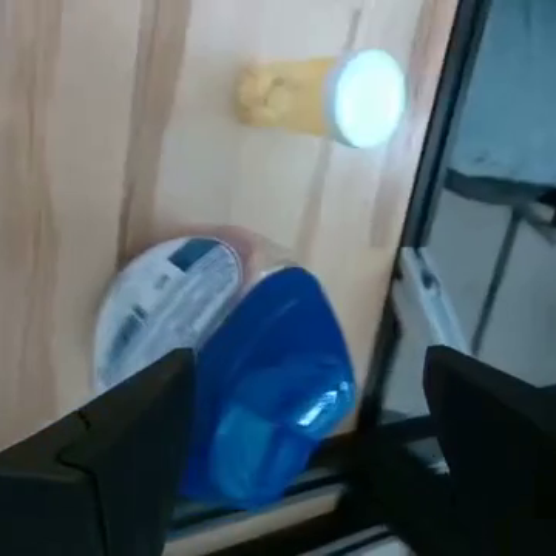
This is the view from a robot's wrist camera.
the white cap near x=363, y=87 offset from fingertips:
Right: 1.7 cm, up: 5.9 cm, forward: 4.9 cm
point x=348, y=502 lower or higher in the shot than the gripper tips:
Lower
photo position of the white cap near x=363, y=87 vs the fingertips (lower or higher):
Higher
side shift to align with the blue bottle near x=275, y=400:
Left: 0.8 cm
